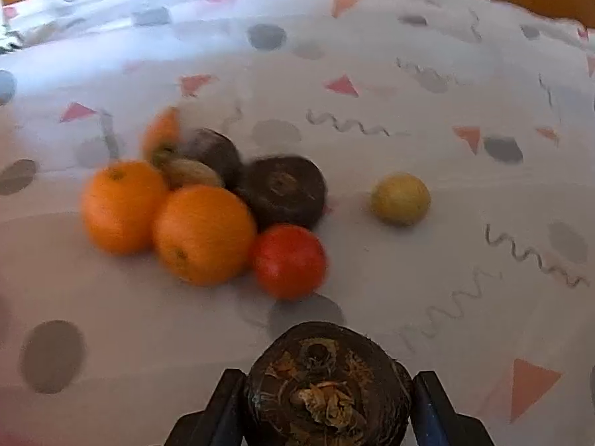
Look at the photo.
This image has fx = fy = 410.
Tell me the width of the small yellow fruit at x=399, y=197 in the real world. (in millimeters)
Approximately 27 millimeters.
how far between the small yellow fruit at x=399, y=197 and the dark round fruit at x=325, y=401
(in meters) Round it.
Approximately 0.12 meters.
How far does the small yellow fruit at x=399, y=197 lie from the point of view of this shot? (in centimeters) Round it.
Approximately 18 centimeters.
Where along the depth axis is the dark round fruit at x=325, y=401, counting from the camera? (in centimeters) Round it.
Approximately 10 centimeters.
